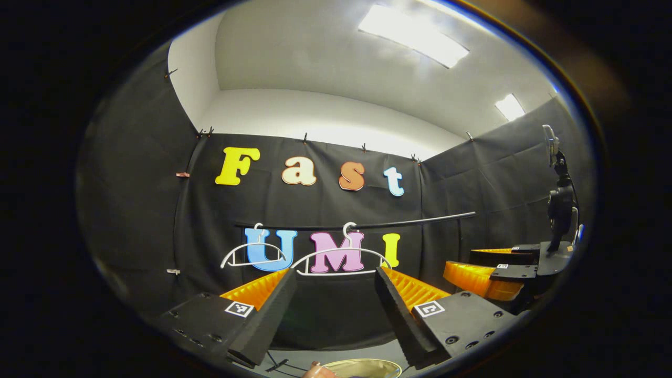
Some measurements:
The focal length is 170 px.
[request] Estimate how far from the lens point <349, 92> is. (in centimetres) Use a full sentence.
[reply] The camera is separated from point <349, 92> by 212.7cm.
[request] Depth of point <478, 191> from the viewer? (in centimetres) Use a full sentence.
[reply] The z-distance from the camera to point <478, 191> is 82.4cm.
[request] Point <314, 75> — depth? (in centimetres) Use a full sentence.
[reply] From the lens, point <314, 75> is about 186.3cm away.
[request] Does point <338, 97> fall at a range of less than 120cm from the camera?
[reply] no
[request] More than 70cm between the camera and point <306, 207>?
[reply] yes
